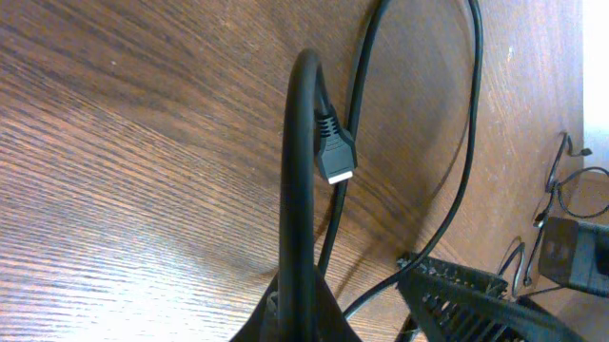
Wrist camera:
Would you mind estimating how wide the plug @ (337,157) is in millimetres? About 17 millimetres, judging by the image.
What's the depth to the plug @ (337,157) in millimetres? Somewhere near 155 millimetres.
